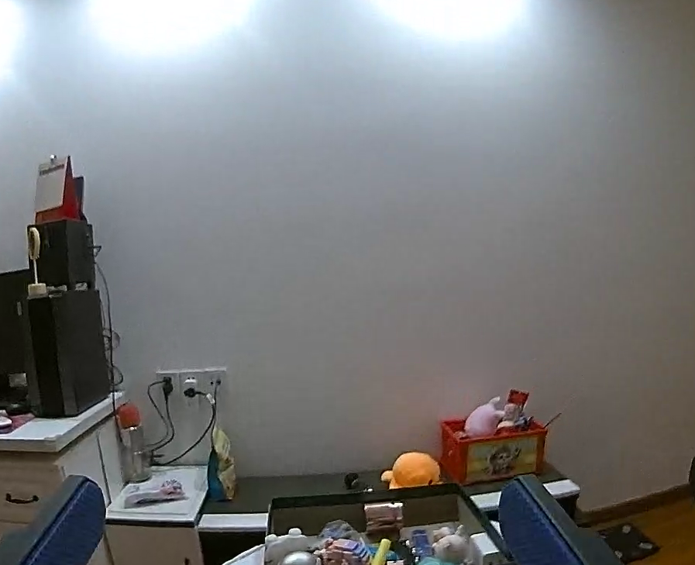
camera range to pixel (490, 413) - 1.44 m
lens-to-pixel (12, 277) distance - 1.29 m
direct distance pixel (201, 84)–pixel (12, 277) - 0.92 m
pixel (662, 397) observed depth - 1.70 m
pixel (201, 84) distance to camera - 1.53 m
